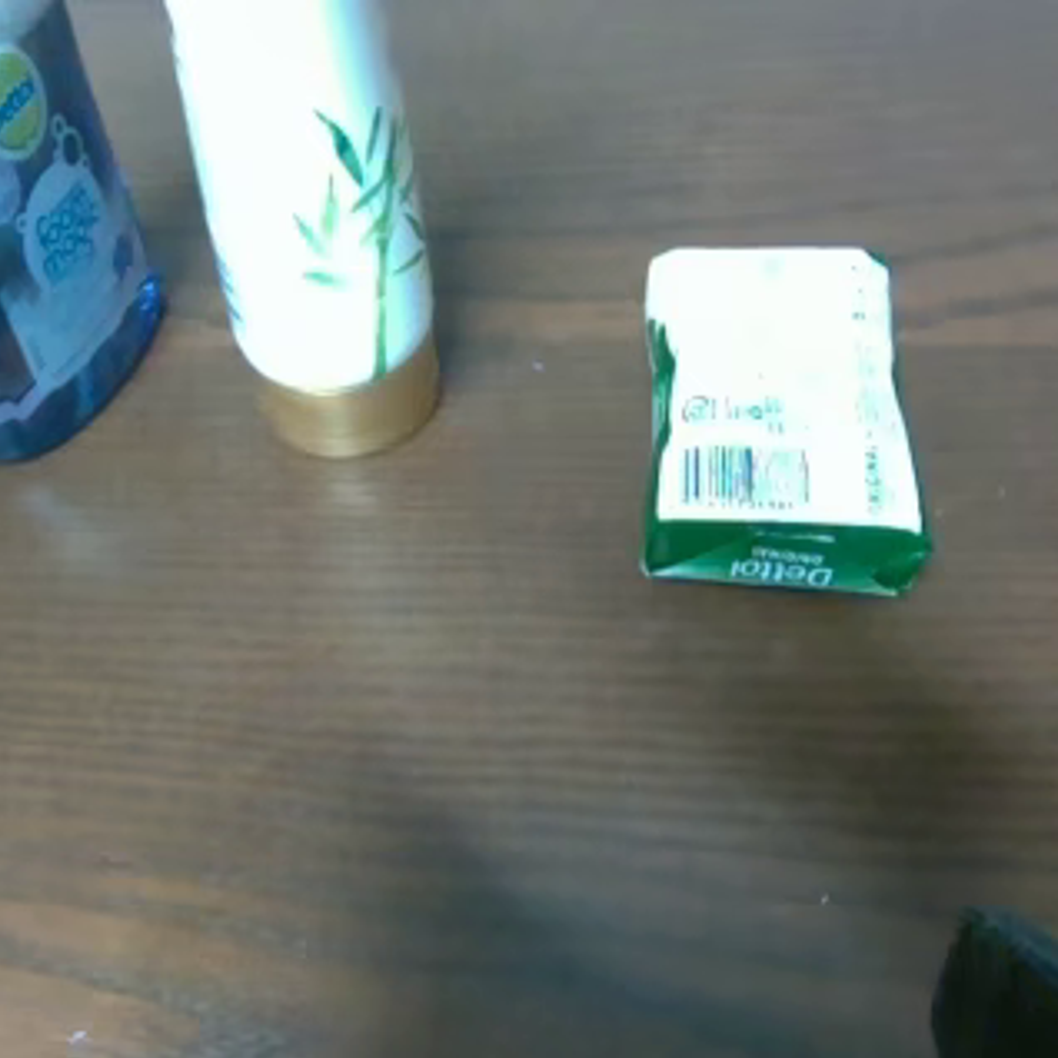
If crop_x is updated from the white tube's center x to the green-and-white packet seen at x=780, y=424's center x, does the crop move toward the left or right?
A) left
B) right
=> B
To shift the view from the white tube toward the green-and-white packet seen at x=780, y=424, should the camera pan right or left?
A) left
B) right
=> B
